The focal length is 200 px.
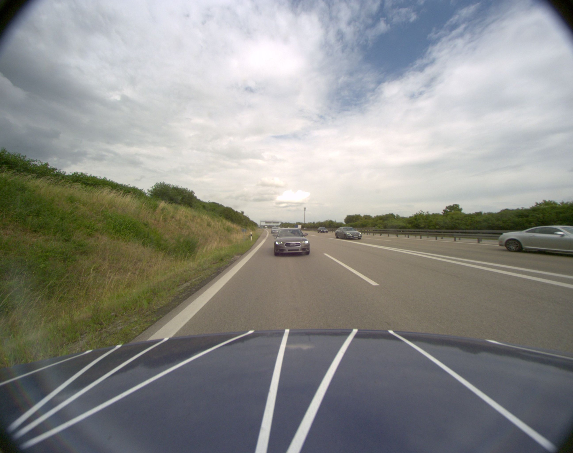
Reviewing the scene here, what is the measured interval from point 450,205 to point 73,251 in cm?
8481

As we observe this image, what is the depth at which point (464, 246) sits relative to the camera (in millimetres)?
13053

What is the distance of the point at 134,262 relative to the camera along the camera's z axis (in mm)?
8721

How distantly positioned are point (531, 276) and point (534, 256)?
19.8ft

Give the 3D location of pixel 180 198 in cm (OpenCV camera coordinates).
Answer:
(-2157, -616, 4069)

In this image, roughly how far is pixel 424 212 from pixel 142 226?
7808cm

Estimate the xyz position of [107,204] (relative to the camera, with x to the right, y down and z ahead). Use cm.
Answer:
(-1169, -160, 1310)

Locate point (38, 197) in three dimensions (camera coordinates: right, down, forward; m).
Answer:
(-10.96, -1.39, 8.85)

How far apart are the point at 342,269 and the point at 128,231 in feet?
36.8

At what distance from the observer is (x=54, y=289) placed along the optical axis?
17.2ft

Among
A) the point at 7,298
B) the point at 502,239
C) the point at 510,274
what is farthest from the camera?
the point at 502,239

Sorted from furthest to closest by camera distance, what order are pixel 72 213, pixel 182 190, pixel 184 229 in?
pixel 182 190, pixel 184 229, pixel 72 213

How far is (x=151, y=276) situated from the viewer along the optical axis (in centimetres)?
808

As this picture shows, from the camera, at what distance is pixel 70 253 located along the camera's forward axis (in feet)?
22.9

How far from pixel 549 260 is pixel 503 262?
241 cm

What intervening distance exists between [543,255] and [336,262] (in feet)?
33.9

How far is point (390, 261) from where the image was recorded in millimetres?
8933

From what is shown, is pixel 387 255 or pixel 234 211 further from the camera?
pixel 234 211

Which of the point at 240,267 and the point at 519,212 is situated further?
the point at 519,212

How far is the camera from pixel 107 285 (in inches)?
262

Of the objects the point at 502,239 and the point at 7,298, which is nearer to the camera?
the point at 7,298

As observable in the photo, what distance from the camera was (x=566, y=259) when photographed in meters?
8.77

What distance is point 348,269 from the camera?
24.9 ft
